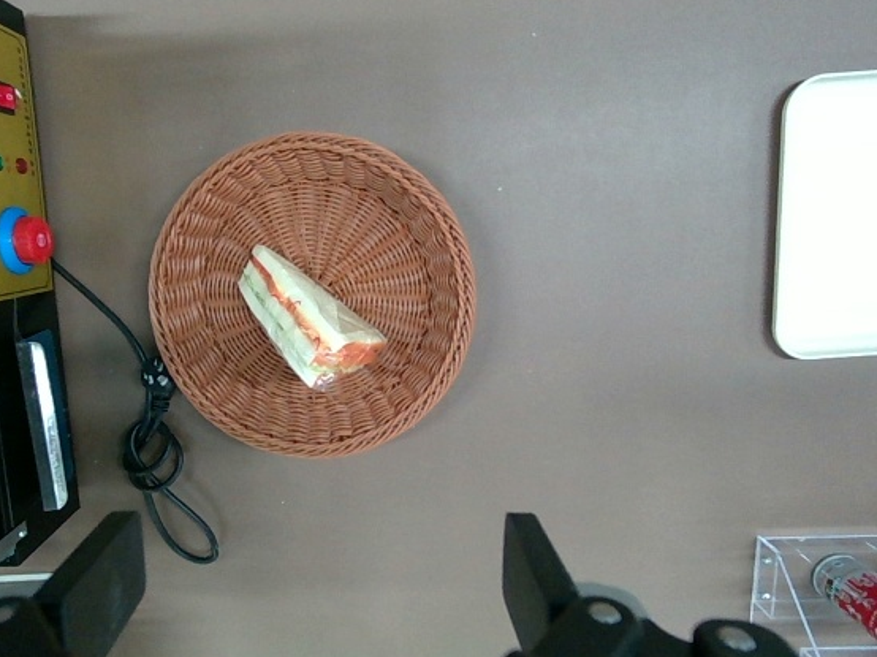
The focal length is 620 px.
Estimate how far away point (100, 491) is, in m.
0.640
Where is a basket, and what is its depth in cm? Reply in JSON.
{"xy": [418, 208], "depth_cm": 54.2}
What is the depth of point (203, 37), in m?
0.564
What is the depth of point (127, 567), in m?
0.140
